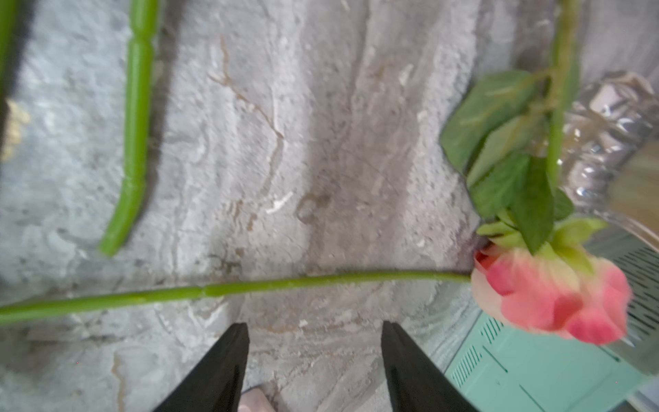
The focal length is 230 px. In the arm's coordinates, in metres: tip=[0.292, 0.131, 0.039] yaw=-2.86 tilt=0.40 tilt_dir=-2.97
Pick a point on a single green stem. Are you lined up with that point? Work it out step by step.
Single green stem: at (250, 287)
Going straight down, the gripper lands at: (295, 280)
Gap right in the image ≈ -0.023 m
Gap up in the image ≈ 0.004 m
Image right, in the arm's axes = (cos(yaw), sin(yaw)) = (cos(-2.86), sin(-2.86)) = (-0.961, -0.278)
Image up, in the arm's axes = (-sin(yaw), cos(yaw)) = (0.278, -0.961)
Move = gap right * image right + gap up * image up = -0.023 * (-0.961, -0.278) + 0.004 * (0.278, -0.961) = (0.023, 0.003) m
Goal = tip + move = (0.292, 0.131) + (0.023, 0.003) = (0.315, 0.134) m
Length of the move = sqrt(0.023^2 + 0.003^2) = 0.023 m
Lined up (within 0.02 m)? 0.023 >= 0.02, so no
